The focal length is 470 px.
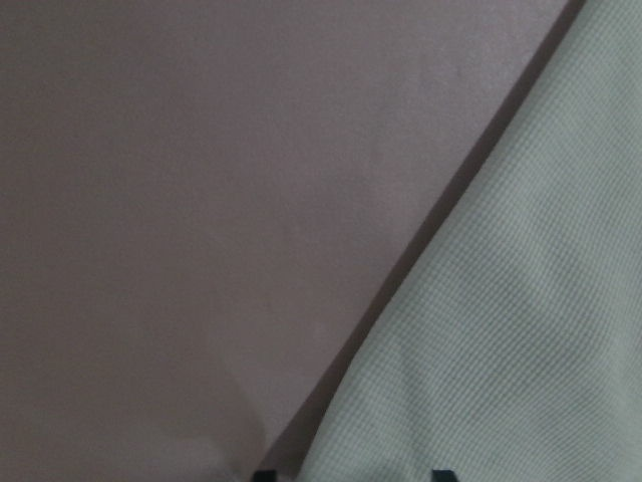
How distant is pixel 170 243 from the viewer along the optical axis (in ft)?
0.452

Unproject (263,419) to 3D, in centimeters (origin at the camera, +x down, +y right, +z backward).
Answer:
(5.9, -1.9, -15.6)

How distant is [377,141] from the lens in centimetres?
15.2

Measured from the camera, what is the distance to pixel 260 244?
0.146 meters

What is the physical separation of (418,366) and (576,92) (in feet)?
0.372

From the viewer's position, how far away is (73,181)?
0.127 metres

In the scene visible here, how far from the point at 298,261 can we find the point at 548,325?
95mm

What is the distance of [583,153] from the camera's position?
174mm

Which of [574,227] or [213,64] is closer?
[213,64]

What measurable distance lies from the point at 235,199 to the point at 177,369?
56 mm

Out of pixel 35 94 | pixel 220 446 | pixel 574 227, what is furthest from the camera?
pixel 574 227

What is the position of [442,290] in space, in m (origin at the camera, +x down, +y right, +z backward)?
(0.016, 0.042, -0.162)

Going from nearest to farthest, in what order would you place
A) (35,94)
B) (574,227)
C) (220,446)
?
1. (35,94)
2. (220,446)
3. (574,227)

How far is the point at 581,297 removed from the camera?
0.175 metres

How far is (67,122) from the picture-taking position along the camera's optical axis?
0.125 meters

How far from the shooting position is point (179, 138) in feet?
0.439

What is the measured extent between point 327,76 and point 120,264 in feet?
0.273

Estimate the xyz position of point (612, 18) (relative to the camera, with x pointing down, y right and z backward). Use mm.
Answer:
(-82, 106, -168)

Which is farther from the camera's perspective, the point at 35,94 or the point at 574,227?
the point at 574,227

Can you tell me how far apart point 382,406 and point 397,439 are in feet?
0.048

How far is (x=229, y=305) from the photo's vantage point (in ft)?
0.480

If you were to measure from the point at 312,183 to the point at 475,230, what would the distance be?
5.9cm

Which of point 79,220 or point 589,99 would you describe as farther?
point 589,99
